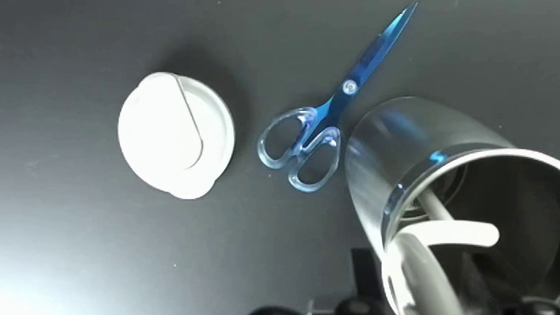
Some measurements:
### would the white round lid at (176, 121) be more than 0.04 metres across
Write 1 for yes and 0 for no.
1

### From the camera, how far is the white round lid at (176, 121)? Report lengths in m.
0.402 metres

